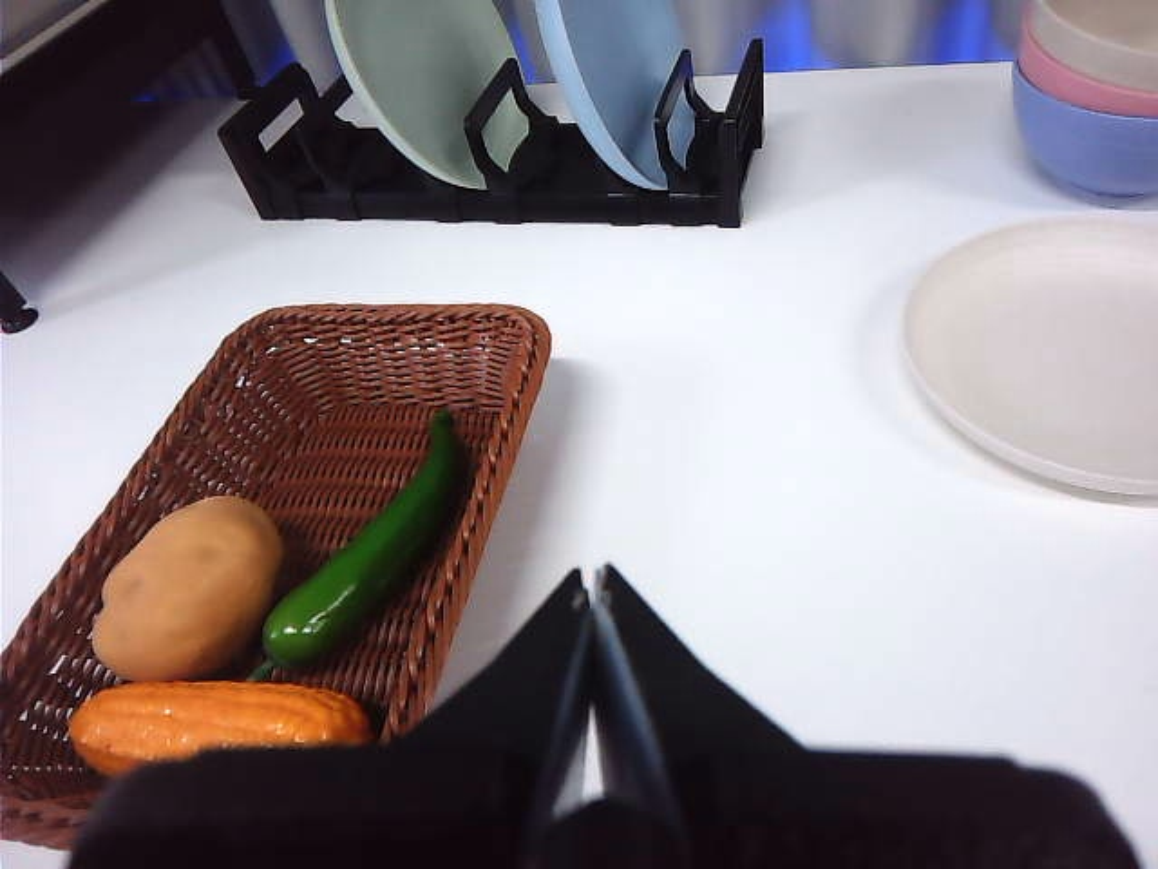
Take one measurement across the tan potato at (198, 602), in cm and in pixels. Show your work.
Physical span ≈ 6.5 cm
Edge pixels: (139, 543), (243, 647)
Span in pixels = √((243 − 139)² + (647 − 543)²) = 147 px
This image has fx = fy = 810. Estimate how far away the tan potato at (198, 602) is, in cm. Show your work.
Depth = focal length × physical span ÷ span in pixels = 810 × 6.5 ÷ 147 = 35.8 cm
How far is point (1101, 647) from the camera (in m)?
0.336
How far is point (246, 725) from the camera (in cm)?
30.6
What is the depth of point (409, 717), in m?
0.295
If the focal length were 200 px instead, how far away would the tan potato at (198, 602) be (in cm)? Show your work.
Depth = focal length × physical span ÷ span in pixels = 200 × 6.5 ÷ 147 = 8.8 cm
